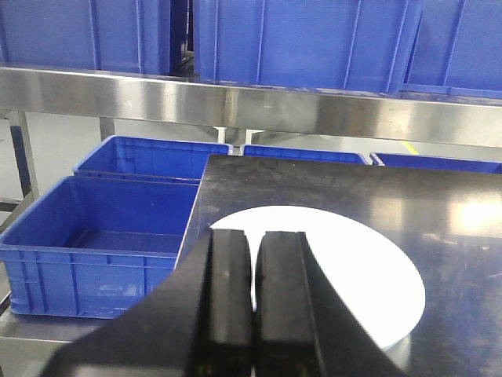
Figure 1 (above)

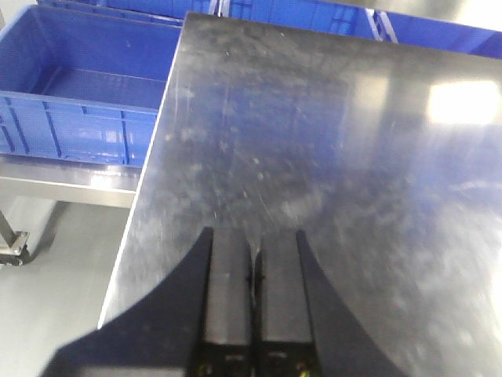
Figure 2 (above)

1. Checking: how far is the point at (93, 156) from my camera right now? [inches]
32.0
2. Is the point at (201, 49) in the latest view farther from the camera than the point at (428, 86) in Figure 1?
No.
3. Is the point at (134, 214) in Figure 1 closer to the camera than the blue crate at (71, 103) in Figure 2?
No.
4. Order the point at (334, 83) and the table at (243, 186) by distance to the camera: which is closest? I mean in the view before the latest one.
table at (243, 186)
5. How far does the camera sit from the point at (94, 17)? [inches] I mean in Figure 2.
36.1
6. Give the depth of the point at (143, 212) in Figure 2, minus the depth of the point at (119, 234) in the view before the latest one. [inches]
-31.1
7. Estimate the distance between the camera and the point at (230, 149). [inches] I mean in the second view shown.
13.8
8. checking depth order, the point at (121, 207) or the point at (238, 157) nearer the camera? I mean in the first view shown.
point at (238, 157)
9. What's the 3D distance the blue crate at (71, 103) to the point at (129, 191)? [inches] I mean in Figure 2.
7.7
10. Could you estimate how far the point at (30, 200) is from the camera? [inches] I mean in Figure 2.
46.9
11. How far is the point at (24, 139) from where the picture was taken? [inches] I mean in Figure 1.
45.4
